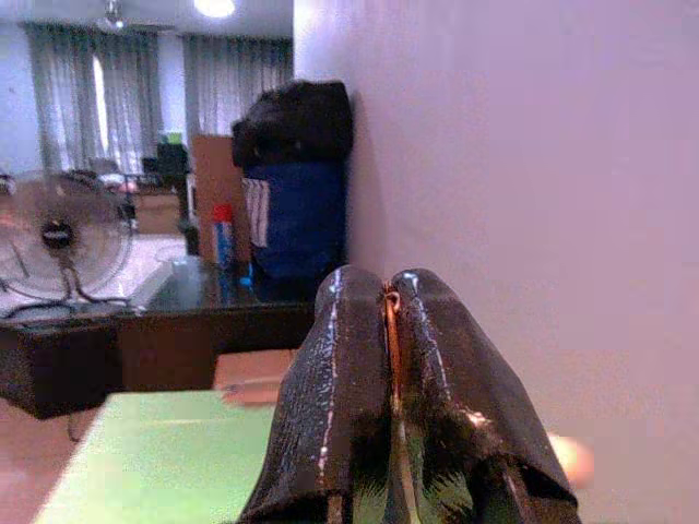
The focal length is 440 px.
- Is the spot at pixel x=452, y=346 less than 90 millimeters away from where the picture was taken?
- Yes.
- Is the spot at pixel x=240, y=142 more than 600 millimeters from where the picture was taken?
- Yes.
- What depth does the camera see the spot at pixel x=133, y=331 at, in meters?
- About 0.899 meters.
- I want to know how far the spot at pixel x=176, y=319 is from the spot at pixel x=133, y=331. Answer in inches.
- About 3.5 inches.
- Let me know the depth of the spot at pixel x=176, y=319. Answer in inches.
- About 35.7 inches.
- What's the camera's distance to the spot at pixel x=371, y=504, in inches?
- About 2.4 inches.
